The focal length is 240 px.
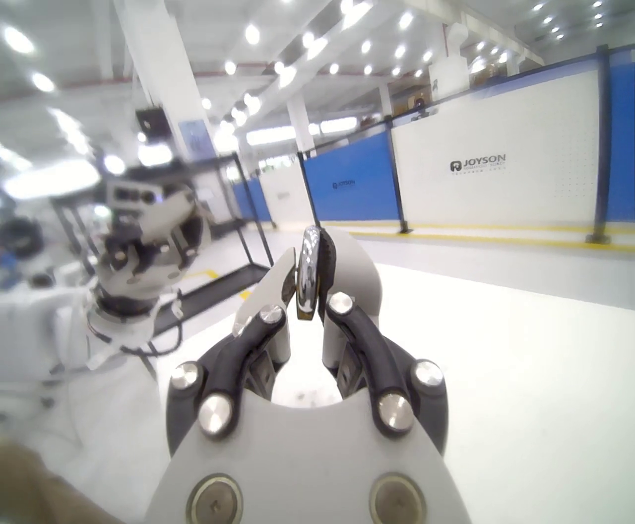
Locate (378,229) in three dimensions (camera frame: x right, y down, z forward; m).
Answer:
(0.813, -0.276, 2.953)

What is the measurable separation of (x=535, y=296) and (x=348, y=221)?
3.035 meters

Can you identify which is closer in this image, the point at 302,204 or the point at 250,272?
the point at 250,272

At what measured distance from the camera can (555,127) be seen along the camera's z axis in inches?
54.88

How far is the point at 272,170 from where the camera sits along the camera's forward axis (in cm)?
441.7

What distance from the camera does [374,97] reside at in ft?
17.020

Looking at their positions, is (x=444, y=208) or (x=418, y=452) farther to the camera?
(x=444, y=208)

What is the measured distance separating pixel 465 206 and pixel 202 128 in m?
2.710

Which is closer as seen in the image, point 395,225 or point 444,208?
point 444,208

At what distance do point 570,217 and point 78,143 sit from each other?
5.774 metres

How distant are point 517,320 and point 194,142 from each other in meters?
2.905

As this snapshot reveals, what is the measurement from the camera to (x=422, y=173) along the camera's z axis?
223.0cm

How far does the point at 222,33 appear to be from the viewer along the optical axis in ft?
9.943

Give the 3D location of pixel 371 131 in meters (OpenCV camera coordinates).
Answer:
(0.623, -1.273, 2.501)

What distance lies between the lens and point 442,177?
2.096 meters

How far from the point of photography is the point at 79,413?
1199 mm

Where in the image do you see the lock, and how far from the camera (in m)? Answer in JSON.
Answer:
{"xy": [308, 278], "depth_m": 0.111}

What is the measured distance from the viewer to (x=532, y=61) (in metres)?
3.768
